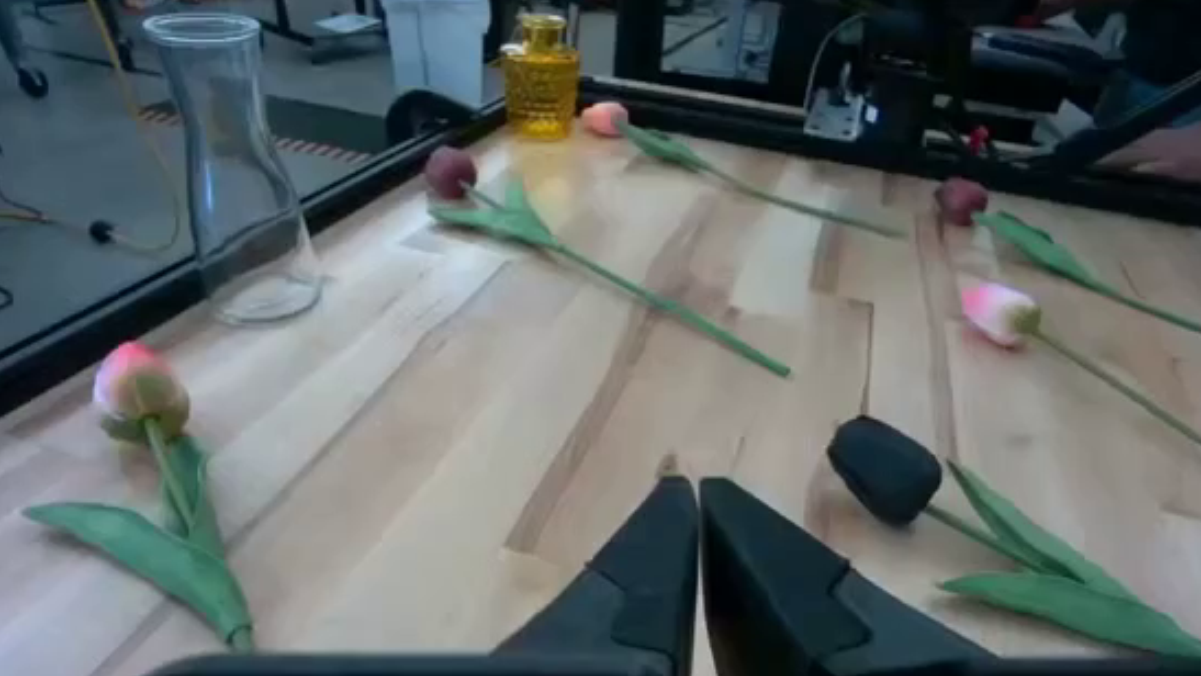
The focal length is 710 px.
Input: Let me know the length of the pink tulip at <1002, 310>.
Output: 4.6 cm
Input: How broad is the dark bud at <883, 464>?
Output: 4.4 cm
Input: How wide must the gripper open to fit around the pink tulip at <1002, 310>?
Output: 3.1 cm
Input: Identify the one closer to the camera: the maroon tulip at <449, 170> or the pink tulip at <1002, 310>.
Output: the pink tulip
